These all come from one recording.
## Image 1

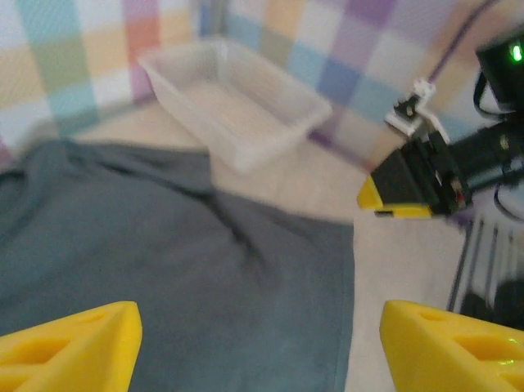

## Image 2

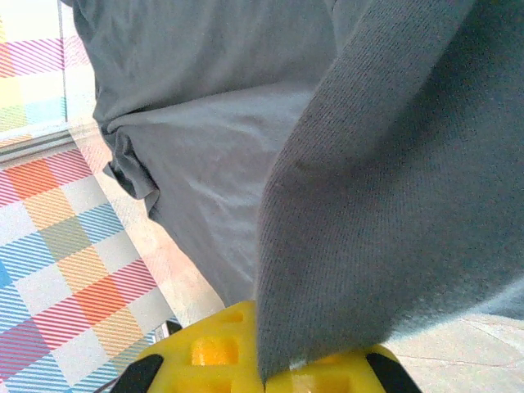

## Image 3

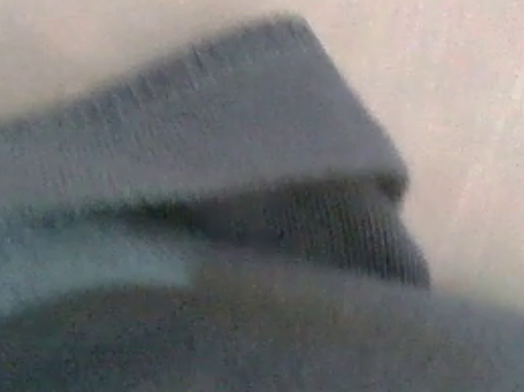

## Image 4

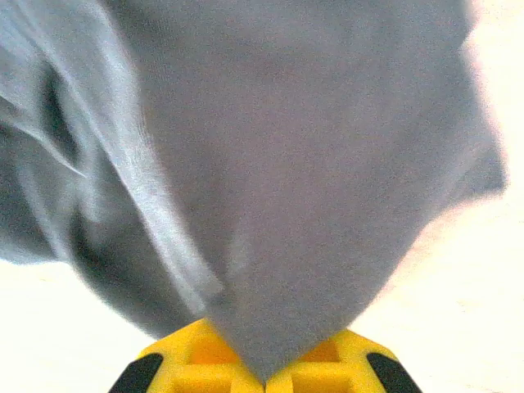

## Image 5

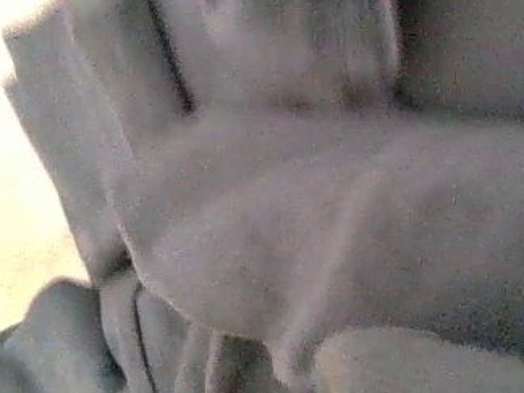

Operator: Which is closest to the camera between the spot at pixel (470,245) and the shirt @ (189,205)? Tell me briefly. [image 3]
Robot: The shirt @ (189,205) sits closer.
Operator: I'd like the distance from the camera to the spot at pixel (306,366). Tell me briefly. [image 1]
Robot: I'd say 0.41 meters.
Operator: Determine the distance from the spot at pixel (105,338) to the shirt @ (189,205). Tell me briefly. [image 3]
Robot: Roughly 0.02 meters.
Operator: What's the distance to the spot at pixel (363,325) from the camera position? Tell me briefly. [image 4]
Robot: Maybe 0.20 meters.
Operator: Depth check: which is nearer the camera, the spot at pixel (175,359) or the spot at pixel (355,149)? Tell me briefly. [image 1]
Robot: The spot at pixel (175,359), it seems.
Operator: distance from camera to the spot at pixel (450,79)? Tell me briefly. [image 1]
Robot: 0.58 meters from the camera.
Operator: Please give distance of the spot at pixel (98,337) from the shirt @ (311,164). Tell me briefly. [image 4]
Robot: About 0.17 meters.
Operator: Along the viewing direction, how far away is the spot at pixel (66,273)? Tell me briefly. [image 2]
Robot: 0.75 meters, roughly.
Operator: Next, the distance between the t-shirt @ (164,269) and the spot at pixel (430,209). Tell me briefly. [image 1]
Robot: About 0.35 meters apart.
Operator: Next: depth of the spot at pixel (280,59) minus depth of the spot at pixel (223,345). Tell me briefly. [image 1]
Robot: Approximately 0.35 meters.
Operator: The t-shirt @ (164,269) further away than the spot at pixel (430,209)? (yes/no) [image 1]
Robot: yes
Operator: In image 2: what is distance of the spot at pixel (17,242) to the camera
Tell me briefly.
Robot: About 0.72 meters from the camera.
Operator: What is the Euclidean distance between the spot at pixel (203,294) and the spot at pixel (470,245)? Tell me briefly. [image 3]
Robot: approx 0.04 meters
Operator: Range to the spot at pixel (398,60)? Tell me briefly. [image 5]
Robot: Roughly 0.14 meters from the viewpoint.
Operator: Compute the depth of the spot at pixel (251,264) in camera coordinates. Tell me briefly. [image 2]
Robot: Its depth is about 0.39 meters.
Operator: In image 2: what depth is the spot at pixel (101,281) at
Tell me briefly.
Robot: Its depth is about 0.77 meters.
